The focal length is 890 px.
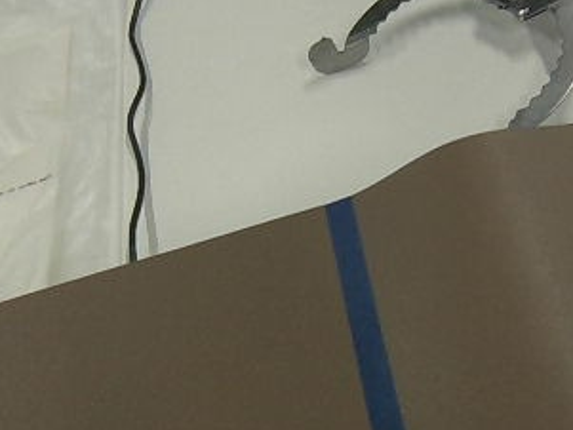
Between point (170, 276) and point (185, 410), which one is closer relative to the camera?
point (185, 410)

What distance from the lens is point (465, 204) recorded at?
29.4 cm

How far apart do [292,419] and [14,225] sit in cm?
29.1

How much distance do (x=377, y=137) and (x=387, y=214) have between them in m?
0.171

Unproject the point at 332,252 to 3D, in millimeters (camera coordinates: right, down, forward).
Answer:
(16, 13, 301)

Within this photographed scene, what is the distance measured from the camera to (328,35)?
0.529 meters

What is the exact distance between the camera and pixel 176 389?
288 mm

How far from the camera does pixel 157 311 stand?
30.9 cm

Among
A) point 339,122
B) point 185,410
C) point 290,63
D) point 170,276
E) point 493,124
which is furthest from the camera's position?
point 290,63

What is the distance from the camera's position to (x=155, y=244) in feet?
1.541

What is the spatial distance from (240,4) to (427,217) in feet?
1.028

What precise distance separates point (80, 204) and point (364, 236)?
9.72 inches

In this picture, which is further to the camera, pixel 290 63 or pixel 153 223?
pixel 290 63

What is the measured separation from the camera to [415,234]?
29.4 cm

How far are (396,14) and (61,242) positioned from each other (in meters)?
0.229

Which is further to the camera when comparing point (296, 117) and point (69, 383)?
point (296, 117)

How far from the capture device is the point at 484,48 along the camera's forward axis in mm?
485

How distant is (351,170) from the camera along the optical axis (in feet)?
1.513

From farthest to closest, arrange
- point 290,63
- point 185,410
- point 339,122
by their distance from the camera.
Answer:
1. point 290,63
2. point 339,122
3. point 185,410

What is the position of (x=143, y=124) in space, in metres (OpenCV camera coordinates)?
(-0.082, -0.052, 0.530)

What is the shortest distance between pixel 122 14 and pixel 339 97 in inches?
7.20

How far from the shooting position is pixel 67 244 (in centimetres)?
48.7

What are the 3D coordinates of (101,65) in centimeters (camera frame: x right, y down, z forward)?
(-11.5, -9.3, 57.4)
